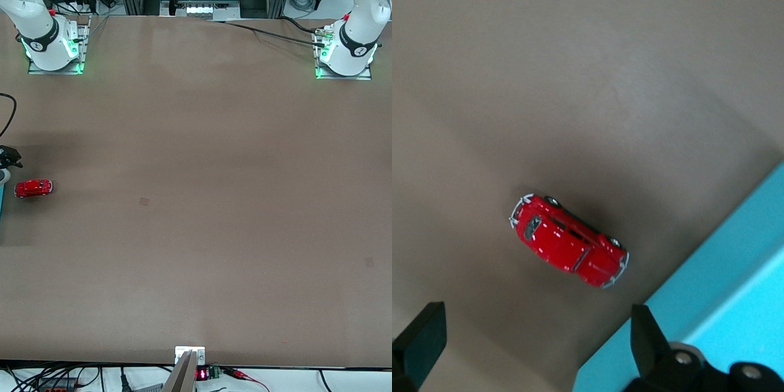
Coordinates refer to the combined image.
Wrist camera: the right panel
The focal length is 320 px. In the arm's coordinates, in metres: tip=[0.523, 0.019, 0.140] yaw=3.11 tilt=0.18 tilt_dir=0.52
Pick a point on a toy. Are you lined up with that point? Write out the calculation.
Toy: at (569, 241)
Going straight down, the gripper lands at: (566, 244)
Offset right in the image ~ 0.002 m
Offset up in the image ~ 0.003 m
Image right, in the arm's axes = (cos(yaw), sin(yaw)) = (cos(3.11), sin(3.11)) = (-1.000, 0.032)
Image up, in the arm's axes = (-sin(yaw), cos(yaw)) = (-0.032, -1.000)
Move = offset right * image right + offset up * image up = 0.002 * (-1.000, 0.032) + 0.003 * (-0.032, -1.000) = (-0.002, -0.003) m
Target = tip + move = (0.523, 0.019) + (-0.002, -0.003) = (0.521, 0.016) m
Length of the move = sqrt((-0.002)**2 + (-0.003)**2) = 0.004 m
Lined up (within 0.02 m)? 0.004 < 0.02, so yes
